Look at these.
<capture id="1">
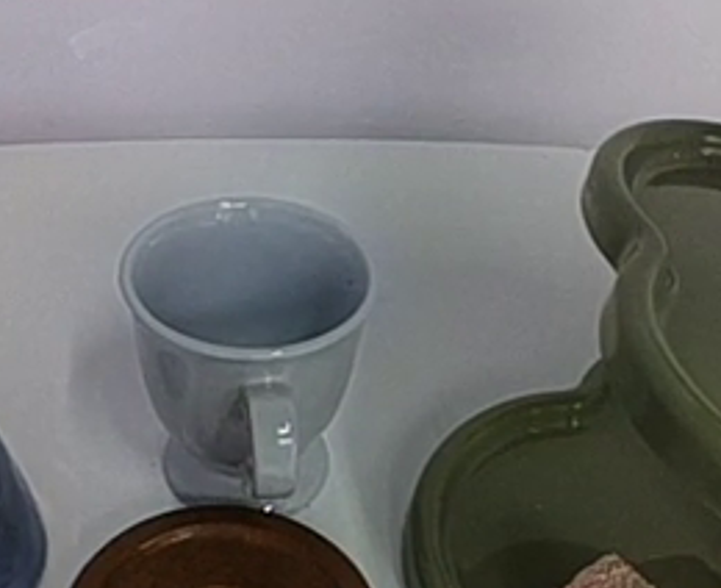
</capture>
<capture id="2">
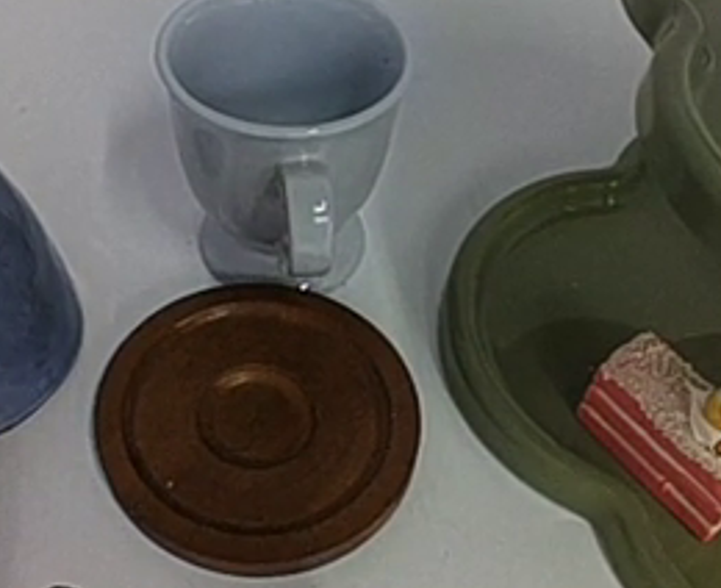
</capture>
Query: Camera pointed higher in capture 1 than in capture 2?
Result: yes
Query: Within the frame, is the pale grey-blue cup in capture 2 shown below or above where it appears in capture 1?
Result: above
